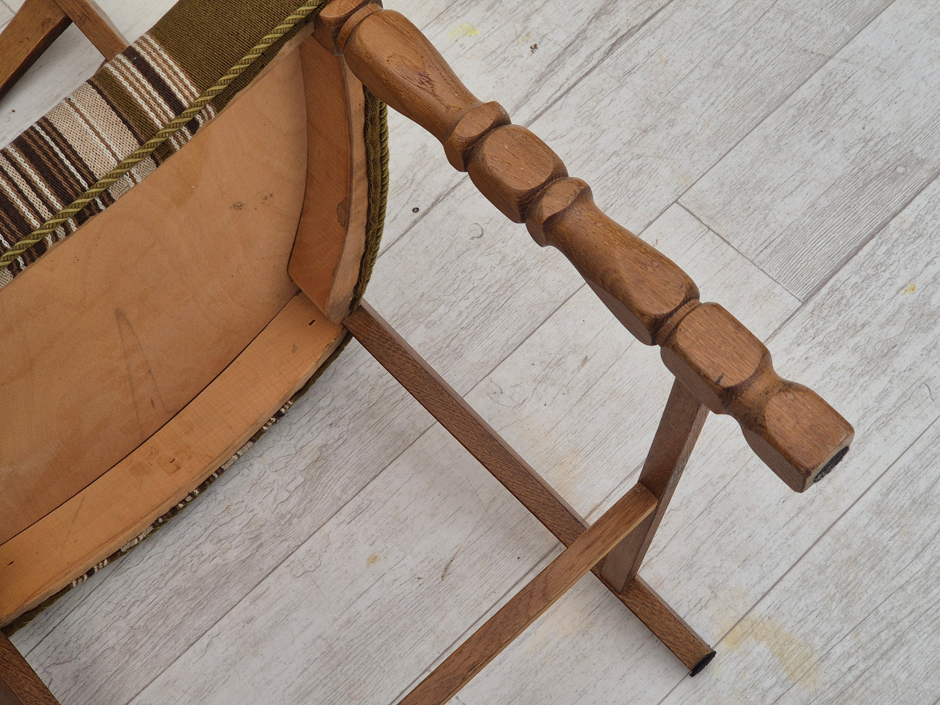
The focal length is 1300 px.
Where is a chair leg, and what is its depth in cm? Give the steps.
Position in the image: (515, 474)
Edges: (352, 313), (707, 660)
Span in pixels = √((707 − 352)² + (660 − 313)²) = 496 px
True span ≈ 35.0 cm
Distance from the camera = focal length × true span ÷ span in pixels = 1300 × 35.0 ÷ 496 = 91.7 cm
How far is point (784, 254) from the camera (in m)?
1.022
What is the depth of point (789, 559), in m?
0.947
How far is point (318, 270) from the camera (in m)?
0.864
